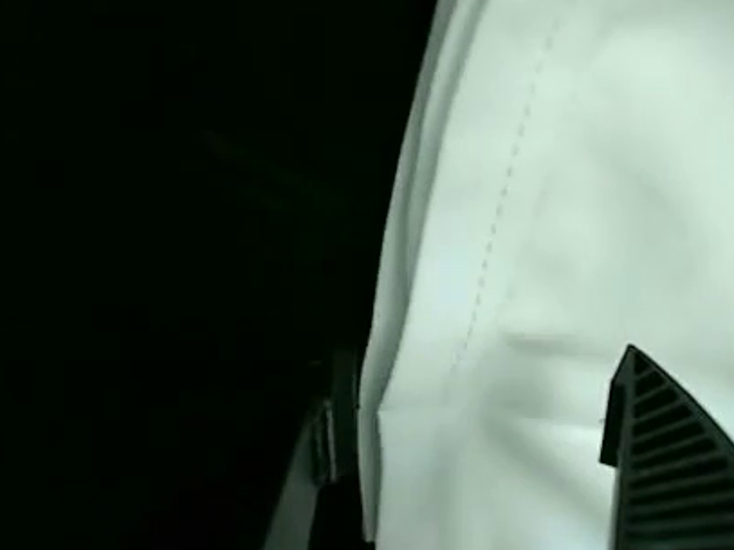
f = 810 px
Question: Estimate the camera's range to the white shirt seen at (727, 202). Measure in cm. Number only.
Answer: 13.4

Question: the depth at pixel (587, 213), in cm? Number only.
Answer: 13.5

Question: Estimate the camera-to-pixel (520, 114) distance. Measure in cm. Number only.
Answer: 12.6

